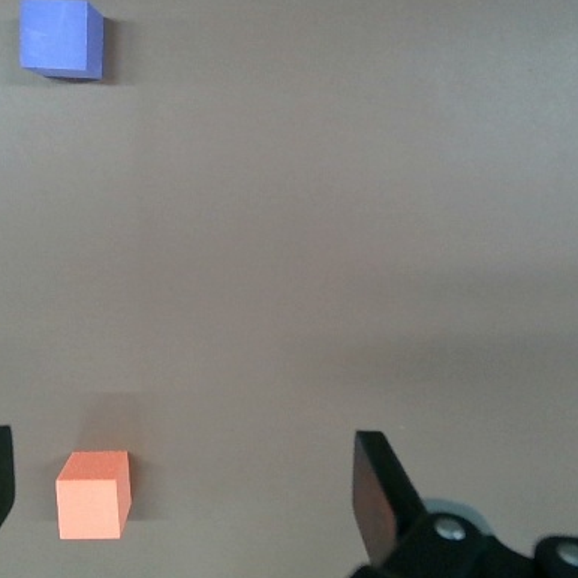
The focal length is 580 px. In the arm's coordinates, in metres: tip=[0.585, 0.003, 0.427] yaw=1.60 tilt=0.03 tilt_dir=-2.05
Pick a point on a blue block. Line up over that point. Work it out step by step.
Blue block: pixel (62, 29)
Spot straight below the gripper: (222, 245)
Offset right in the picture ≈ -0.136 m
Offset up in the picture ≈ 0.202 m
Picture right, in the arm's axes = (cos(yaw), sin(yaw)) = (cos(1.60), sin(1.60)) = (-0.029, 1.000)
Picture up, in the arm's axes = (-sin(yaw), cos(yaw)) = (-1.000, -0.029)
Move = offset right · picture right + offset up · picture up = -0.136 · (-0.029, 1.000) + 0.202 · (-1.000, -0.029) = (-0.198, -0.142) m
Goal = tip + move = (0.585, 0.003) + (-0.198, -0.142) = (0.387, -0.139) m
Length of the move = √((-0.198)² + (-0.142)²) = 0.244 m
Lined up already (within 0.02 m)? 0.244 ≥ 0.02, so no
